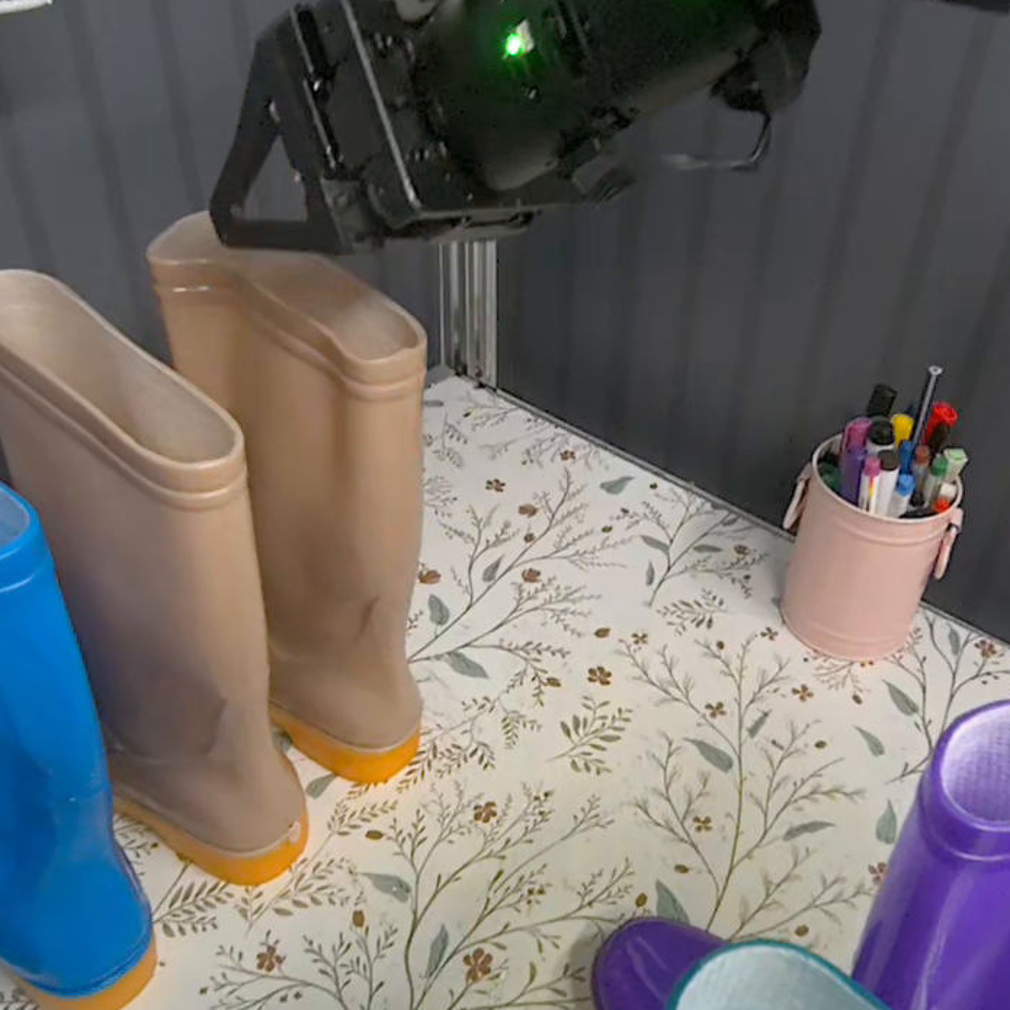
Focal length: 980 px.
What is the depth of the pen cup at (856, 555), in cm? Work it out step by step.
True size ≈ 9.0 cm
Edge pixels: (796, 537), (931, 579)
Size in the image = √((931 - 796)² + (579 - 537)²) = 141 px
Depth = focal length × true size / size in the image = 980 × 9.0 / 141 = 62.6 cm
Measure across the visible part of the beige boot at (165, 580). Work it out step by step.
True size ≈ 28.2 cm
Edge pixels: (72, 291), (263, 881)
Size in the image = √((263 - 72)² + (881 - 291)²) = 620 px
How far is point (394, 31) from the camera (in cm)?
30.5
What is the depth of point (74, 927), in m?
0.427
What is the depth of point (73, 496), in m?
0.385
